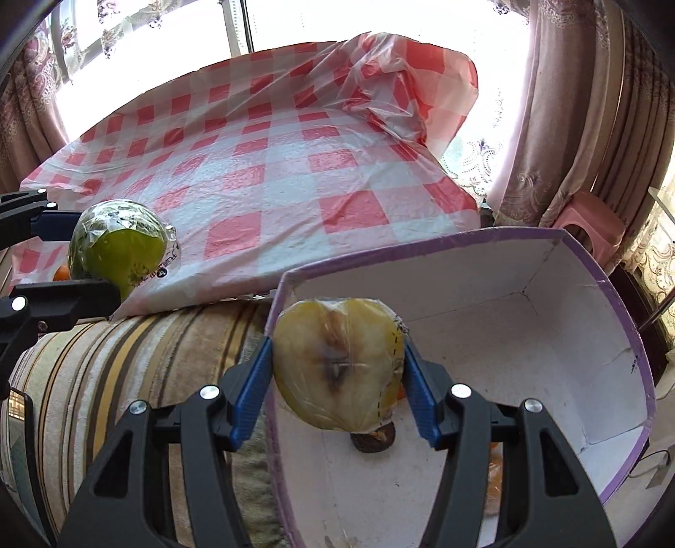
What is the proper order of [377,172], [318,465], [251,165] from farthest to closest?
[251,165] > [377,172] > [318,465]

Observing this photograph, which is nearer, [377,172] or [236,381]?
[236,381]

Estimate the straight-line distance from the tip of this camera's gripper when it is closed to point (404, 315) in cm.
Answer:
15.6

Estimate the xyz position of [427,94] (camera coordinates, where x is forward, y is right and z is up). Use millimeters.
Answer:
(289, 131, 263)

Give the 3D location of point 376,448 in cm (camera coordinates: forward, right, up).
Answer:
(18.6, 3.5, -14.7)

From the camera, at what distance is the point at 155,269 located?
0.099m

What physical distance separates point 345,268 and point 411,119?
241mm

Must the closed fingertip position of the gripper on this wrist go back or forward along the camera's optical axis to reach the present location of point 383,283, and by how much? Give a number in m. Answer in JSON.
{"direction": "forward", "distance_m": 0.089}

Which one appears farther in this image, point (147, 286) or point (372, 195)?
point (372, 195)

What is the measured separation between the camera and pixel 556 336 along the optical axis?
22.9 centimetres

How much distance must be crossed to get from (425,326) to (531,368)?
144 millimetres

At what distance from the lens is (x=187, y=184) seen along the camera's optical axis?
0.312 m

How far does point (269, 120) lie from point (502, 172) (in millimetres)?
952

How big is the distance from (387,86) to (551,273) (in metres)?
0.353

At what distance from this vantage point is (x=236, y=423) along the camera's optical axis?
0.066 meters

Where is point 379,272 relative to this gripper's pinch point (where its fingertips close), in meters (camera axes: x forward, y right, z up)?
(0.077, 0.033, 0.040)

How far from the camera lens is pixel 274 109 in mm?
503

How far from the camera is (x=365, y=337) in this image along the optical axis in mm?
105

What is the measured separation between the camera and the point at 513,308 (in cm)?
27.5

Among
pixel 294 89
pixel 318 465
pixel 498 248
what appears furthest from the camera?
pixel 294 89

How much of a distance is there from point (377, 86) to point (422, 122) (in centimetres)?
13.2

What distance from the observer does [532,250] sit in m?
0.222

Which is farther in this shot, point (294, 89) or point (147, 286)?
point (294, 89)

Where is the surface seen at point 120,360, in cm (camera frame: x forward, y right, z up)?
(13.5, -16.0, -6.2)

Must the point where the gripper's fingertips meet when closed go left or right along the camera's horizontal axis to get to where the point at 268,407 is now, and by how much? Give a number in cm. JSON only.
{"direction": "left", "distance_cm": 3.9}

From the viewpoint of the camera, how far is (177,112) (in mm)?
481

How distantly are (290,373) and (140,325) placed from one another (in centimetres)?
16.4
